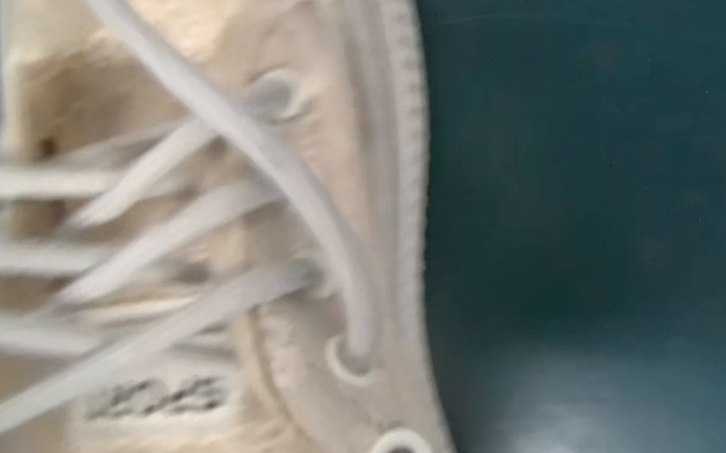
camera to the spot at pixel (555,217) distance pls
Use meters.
Maybe 0.154m.
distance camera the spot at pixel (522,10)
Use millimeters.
Maybe 154mm.
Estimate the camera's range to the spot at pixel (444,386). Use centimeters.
Depth: 16.5cm.
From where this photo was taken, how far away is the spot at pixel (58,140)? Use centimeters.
Close to 14.4cm.
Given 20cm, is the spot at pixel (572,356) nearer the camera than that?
Yep.
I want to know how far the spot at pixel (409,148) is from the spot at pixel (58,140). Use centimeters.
My estimate is 8.0cm.
